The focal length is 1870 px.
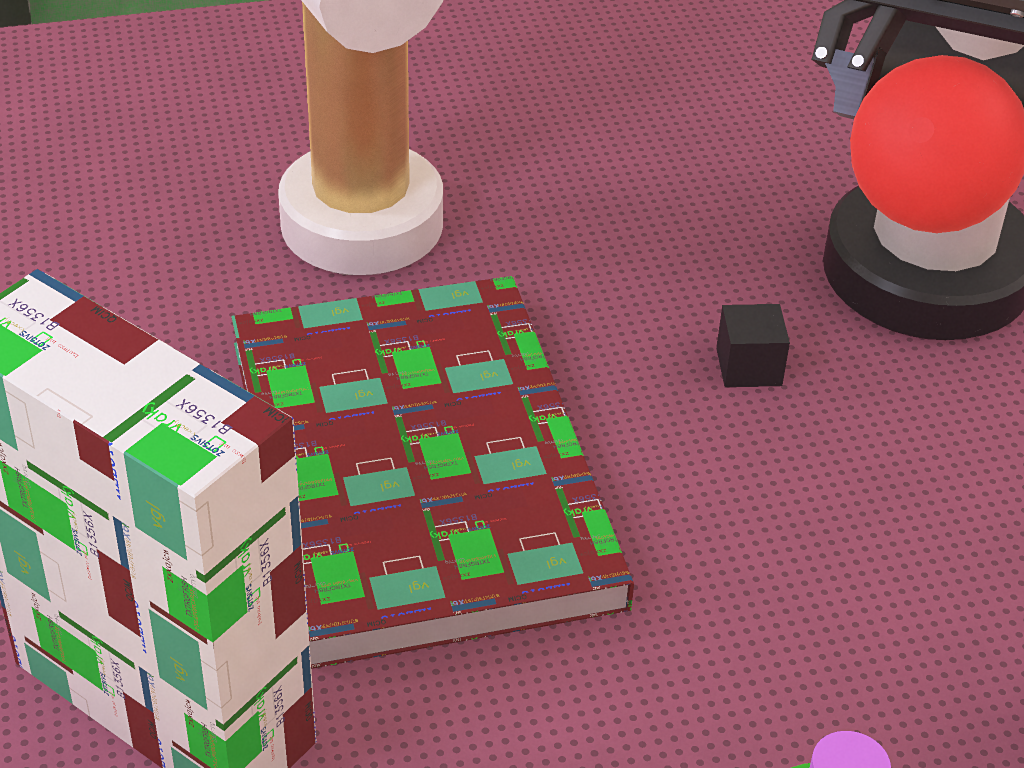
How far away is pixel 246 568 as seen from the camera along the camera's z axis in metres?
0.78

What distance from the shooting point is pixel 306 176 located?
1174 millimetres

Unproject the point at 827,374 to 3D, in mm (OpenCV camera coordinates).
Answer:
(186, -6, 1106)

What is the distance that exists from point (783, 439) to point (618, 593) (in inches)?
6.42

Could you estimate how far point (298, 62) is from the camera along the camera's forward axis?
132.9 cm

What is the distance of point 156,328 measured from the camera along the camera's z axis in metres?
1.12

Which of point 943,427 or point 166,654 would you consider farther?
point 943,427

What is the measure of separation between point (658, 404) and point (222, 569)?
0.39 meters

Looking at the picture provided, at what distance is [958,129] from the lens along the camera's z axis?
26.52 inches

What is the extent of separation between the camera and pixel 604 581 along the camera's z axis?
3.133 feet

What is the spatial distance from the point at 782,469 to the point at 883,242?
0.18m

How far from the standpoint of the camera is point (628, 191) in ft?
4.04

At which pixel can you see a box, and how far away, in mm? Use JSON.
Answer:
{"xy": [150, 538], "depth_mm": 763}

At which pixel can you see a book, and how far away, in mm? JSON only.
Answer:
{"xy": [432, 471], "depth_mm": 1008}

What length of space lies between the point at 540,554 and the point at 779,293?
11.15 inches

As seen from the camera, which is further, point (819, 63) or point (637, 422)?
point (637, 422)

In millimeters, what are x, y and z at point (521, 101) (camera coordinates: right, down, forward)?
(7, -196, 1301)

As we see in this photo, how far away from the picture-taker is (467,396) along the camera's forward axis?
1.05 m

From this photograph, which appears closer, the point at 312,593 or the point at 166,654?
the point at 166,654
